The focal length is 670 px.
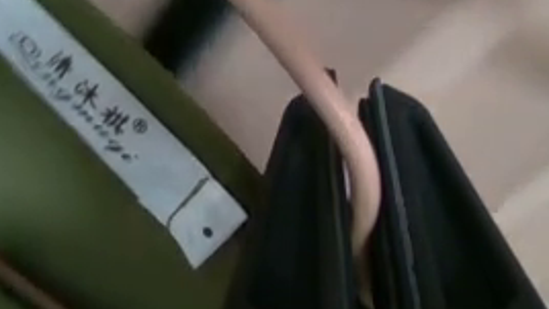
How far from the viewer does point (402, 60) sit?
0.474 m

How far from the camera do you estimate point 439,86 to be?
0.510 meters

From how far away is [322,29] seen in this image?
1.399ft

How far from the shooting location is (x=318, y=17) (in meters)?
0.416

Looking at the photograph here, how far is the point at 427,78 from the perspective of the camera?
0.498m
